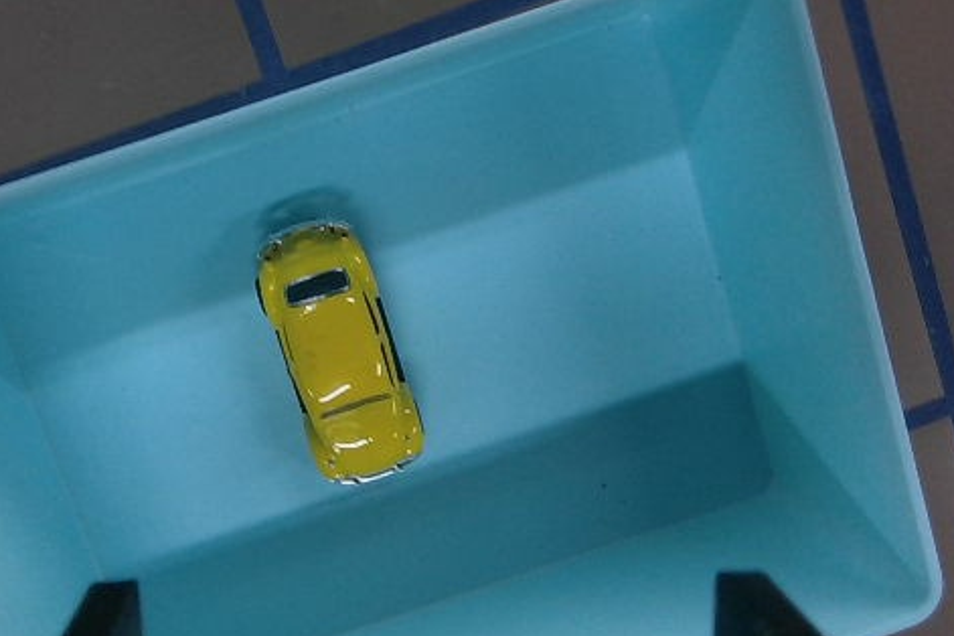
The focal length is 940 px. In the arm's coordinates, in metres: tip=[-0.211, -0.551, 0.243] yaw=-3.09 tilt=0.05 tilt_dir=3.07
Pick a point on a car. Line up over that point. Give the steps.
Car: pixel (319, 292)
Going straight down, the gripper lands at: (356, 352)
Offset right in the picture: about -0.015 m
Offset up in the picture: about 0.024 m
Picture right, in the arm's axes = (cos(yaw), sin(yaw)) = (cos(-3.09), sin(-3.09)) = (-0.999, -0.052)
Picture up, in the arm's axes = (-sin(yaw), cos(yaw)) = (0.052, -0.999)
Move = offset right * picture right + offset up * picture up = -0.015 * (-0.999, -0.052) + 0.024 * (0.052, -0.999) = (0.016, -0.023) m
Goal = tip + move = (-0.211, -0.551) + (0.016, -0.023) = (-0.195, -0.574) m
Distance to move = sqrt(0.016^2 + (-0.023)^2) = 0.028 m
Lined up before moving (within 0.02 m)? 0.028 >= 0.02, so no
